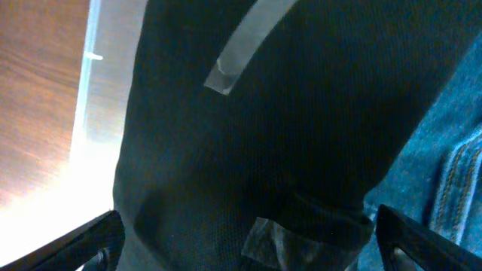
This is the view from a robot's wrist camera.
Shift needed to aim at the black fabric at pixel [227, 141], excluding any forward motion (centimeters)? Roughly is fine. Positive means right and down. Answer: (+0, -3)
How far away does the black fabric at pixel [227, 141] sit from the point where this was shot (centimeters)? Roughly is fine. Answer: 10
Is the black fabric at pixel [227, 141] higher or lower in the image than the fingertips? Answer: higher
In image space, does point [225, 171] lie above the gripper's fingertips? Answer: yes
